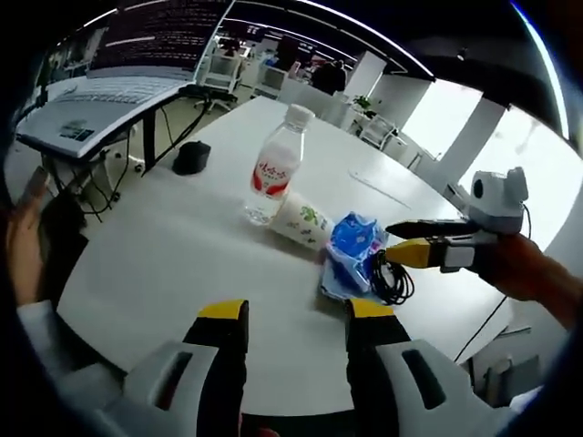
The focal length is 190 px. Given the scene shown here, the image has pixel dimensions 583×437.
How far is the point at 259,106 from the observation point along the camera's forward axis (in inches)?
29.22

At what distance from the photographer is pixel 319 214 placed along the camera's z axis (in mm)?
272

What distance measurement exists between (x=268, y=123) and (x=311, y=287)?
0.576 meters

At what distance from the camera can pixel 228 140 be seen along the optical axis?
0.425 metres

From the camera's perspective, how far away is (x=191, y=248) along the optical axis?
21.3cm

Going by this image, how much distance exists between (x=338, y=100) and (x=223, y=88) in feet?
6.560

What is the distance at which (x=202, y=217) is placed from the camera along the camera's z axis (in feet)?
0.824

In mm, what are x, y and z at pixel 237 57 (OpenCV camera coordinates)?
(-817, -2170, 1854)

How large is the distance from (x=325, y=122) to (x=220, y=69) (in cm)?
213.4

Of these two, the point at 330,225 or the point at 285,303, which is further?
the point at 330,225

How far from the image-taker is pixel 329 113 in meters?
1.055

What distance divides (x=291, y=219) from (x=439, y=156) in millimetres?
3689

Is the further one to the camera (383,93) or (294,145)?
(383,93)

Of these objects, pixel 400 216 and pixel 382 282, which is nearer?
pixel 382 282

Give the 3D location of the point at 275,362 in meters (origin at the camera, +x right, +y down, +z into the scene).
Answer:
(-0.023, 0.156, 0.161)

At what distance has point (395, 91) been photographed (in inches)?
167.17

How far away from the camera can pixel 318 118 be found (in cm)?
101.5
